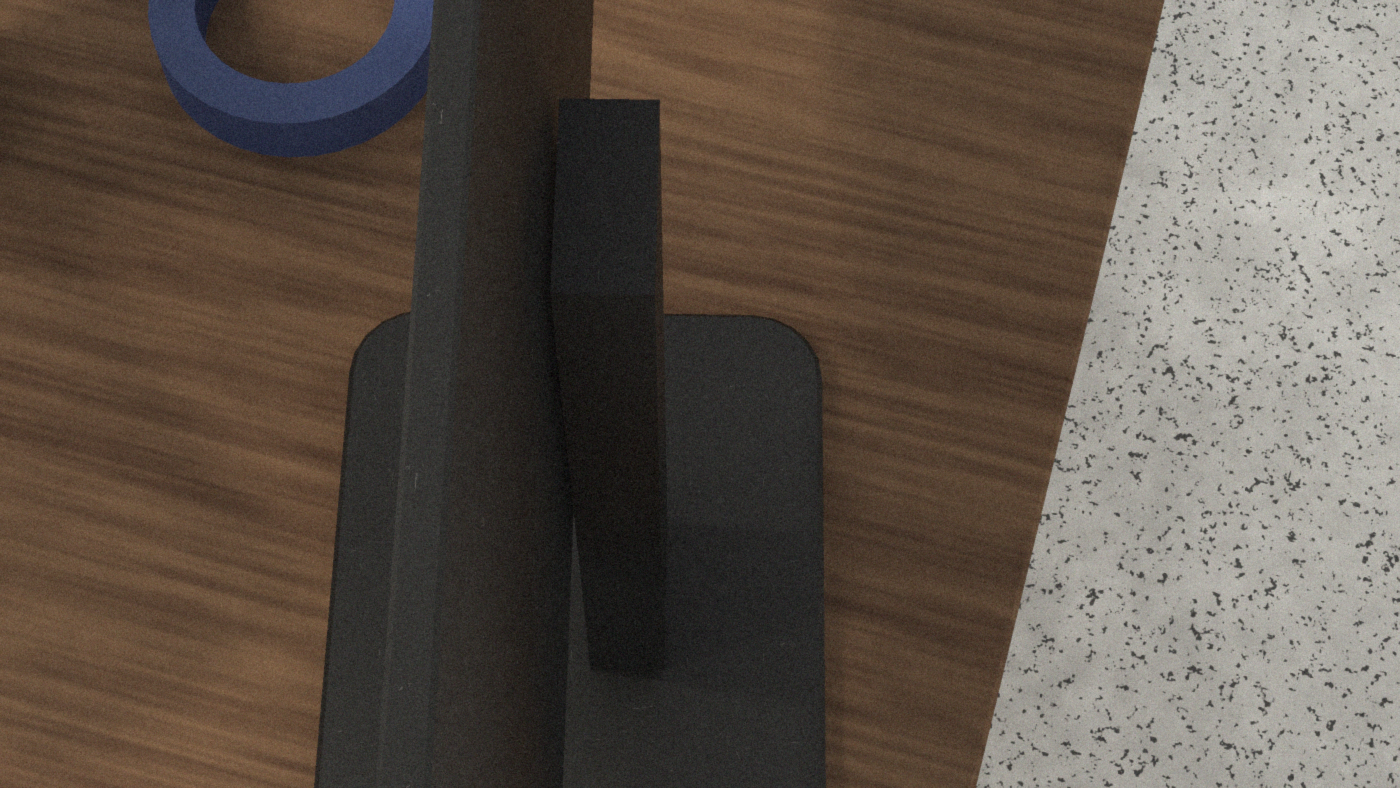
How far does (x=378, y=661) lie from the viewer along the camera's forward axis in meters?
0.824

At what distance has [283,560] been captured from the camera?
851 mm

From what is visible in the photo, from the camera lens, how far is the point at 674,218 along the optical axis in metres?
0.912

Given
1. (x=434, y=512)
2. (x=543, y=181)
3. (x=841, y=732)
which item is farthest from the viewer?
(x=841, y=732)

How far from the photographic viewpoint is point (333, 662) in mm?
824

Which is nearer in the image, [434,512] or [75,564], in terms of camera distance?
[434,512]

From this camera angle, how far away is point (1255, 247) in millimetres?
1760

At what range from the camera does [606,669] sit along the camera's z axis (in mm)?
823

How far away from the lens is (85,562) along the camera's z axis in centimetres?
85.0

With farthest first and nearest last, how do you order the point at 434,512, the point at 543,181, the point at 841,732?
the point at 841,732 > the point at 543,181 > the point at 434,512

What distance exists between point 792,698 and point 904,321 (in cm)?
15.5

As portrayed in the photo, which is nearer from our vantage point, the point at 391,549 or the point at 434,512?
the point at 434,512

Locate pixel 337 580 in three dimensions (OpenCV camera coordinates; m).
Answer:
(-0.125, 0.064, 0.837)

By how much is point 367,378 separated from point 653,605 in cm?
16.4

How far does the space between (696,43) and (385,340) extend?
176mm

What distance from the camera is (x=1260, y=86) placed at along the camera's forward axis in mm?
1820

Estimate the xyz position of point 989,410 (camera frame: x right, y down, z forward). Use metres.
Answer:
(0.104, 0.006, 0.878)

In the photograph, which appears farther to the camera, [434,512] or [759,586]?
[759,586]

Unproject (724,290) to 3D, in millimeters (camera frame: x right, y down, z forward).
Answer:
(9, -38, 898)

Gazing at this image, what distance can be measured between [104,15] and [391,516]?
9.84 inches

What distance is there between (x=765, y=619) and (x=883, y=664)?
4.4 cm

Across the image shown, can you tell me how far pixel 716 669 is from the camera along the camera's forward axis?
0.824 meters

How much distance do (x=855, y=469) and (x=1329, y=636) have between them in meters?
0.857
